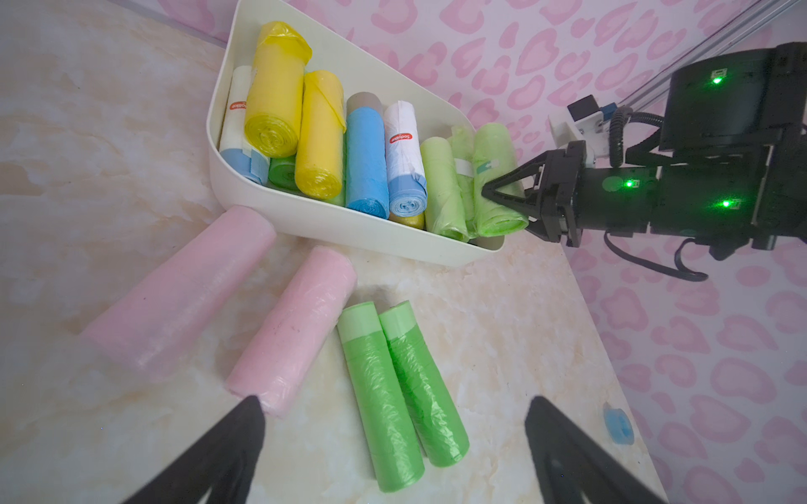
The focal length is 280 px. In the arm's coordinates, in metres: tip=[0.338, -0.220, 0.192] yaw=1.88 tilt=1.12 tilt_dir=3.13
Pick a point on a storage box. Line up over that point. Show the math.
Storage box: at (307, 217)
Where the gripper would land: (268, 426)
Error right in the image: about -0.013 m, ignoring height (the point only appears right of the landing spot because of the viewpoint)
Error up in the image: about 0.152 m
Image right, in the arm's axes = (cos(yaw), sin(yaw)) = (cos(1.88), sin(1.88)) = (-0.304, 0.953)
Image up, in the arm's axes = (-sin(yaw), cos(yaw)) = (-0.953, -0.304)
Move = error right * image right + error up * image up = -0.013 * (-0.304, 0.953) + 0.152 * (-0.953, -0.304) = (-0.141, -0.059) m
New position = tip + move = (0.338, -0.220) + (-0.141, -0.059) = (0.197, -0.279) m
Length of the move = sqrt((-0.141)^2 + (-0.059)^2) = 0.153 m
Lined up before the move (within 0.02 m)? 0.153 >= 0.02, so no
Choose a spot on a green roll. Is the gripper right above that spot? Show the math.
Green roll: at (391, 434)
Where the gripper would land: (268, 426)
Error right in the image: about 0.091 m
Error up in the image: about -0.005 m
Image right, in the arm's axes = (cos(yaw), sin(yaw)) = (cos(1.88), sin(1.88)) = (-0.304, 0.953)
Image up, in the arm's axes = (-sin(yaw), cos(yaw)) = (-0.953, -0.304)
Move = error right * image right + error up * image up = 0.091 * (-0.304, 0.953) + (-0.005) * (-0.953, -0.304) = (-0.023, 0.088) m
New position = tip + move = (0.338, -0.220) + (-0.023, 0.088) = (0.315, -0.132) m
Length of the move = sqrt((-0.023)^2 + 0.088^2) = 0.091 m
Lined up (within 0.02 m)? 0.091 >= 0.02, so no
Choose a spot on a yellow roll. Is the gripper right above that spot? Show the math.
Yellow roll: at (284, 51)
Where the gripper would land: (268, 426)
Error right in the image: about -0.073 m, ignoring height (the point only appears right of the landing spot because of the viewpoint)
Error up in the image: about 0.300 m
Image right, in the arm's axes = (cos(yaw), sin(yaw)) = (cos(1.88), sin(1.88)) = (-0.304, 0.953)
Image up, in the arm's axes = (-sin(yaw), cos(yaw)) = (-0.953, -0.304)
Move = error right * image right + error up * image up = -0.073 * (-0.304, 0.953) + 0.300 * (-0.953, -0.304) = (-0.264, -0.161) m
New position = tip + move = (0.338, -0.220) + (-0.264, -0.161) = (0.074, -0.381) m
Length of the move = sqrt((-0.264)^2 + (-0.161)^2) = 0.309 m
Lined up (within 0.02 m)? 0.309 >= 0.02, so no
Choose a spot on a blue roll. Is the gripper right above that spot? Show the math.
Blue roll: at (365, 174)
Where the gripper would land: (268, 426)
Error right in the image: about 0.028 m
Error up in the image: about 0.203 m
Image right, in the arm's axes = (cos(yaw), sin(yaw)) = (cos(1.88), sin(1.88)) = (-0.304, 0.953)
Image up, in the arm's axes = (-sin(yaw), cos(yaw)) = (-0.953, -0.304)
Move = error right * image right + error up * image up = 0.028 * (-0.304, 0.953) + 0.203 * (-0.953, -0.304) = (-0.202, -0.035) m
New position = tip + move = (0.338, -0.220) + (-0.202, -0.035) = (0.136, -0.255) m
Length of the move = sqrt((-0.202)^2 + (-0.035)^2) = 0.205 m
Lined up (within 0.02 m)? 0.205 >= 0.02, so no
